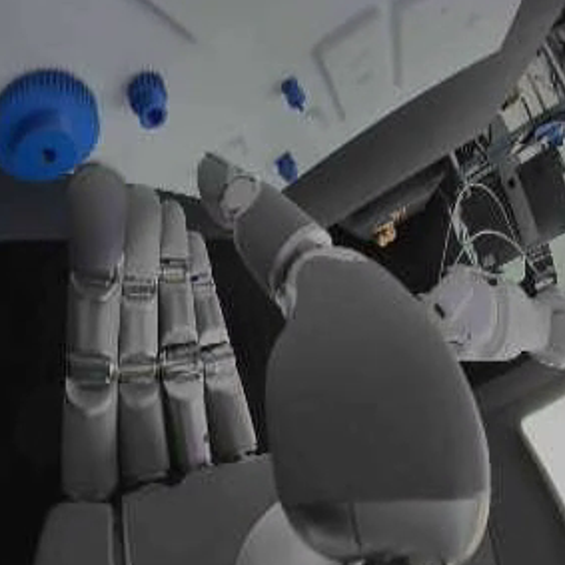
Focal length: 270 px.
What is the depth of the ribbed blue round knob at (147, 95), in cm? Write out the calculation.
True span ≈ 2.6 cm
Edges: (147, 72), (147, 128)
Span in the image = 128 - 72 = 56 px
Distance from the camera = focal length × true span / span in the image = 270 × 2.6 / 56 = 12.5 cm
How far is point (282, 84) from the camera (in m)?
0.176
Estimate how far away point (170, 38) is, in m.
0.109
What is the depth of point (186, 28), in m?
0.108
